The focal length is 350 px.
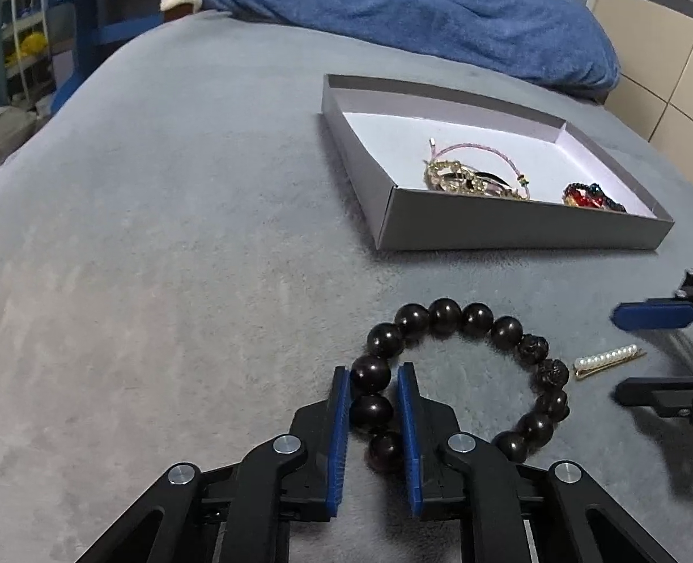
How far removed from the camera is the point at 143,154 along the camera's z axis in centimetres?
20.2

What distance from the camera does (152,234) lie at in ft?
0.506

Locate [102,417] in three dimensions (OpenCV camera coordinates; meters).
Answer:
(-0.086, 0.046, 0.093)

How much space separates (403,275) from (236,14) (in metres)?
0.924

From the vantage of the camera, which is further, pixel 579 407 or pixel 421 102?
pixel 421 102

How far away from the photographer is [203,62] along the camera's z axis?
1.252 feet

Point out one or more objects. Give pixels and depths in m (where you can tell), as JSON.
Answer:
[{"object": "grey jewelry box", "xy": [523, 233], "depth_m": 0.176}, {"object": "blue blanket", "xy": [404, 3], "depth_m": 0.712}, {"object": "red beaded bracelet", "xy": [594, 197]}, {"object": "grey bed", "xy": [149, 258], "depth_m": 0.144}, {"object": "black bead bracelet", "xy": [467, 372]}, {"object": "pearl hair clip", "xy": [609, 360], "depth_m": 0.137}]

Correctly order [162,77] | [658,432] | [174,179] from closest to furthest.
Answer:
[658,432] → [174,179] → [162,77]

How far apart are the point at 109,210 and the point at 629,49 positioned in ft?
6.911

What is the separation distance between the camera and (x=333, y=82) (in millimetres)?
267

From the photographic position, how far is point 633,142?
0.602m

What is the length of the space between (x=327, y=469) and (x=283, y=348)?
0.195ft

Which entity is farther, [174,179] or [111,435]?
[174,179]

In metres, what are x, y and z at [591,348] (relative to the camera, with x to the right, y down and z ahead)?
(0.125, 0.034, 0.144)

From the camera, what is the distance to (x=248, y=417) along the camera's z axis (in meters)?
0.105

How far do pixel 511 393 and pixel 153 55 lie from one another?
0.568 metres

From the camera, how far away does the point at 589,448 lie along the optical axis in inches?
4.18

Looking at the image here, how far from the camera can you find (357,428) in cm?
10.9
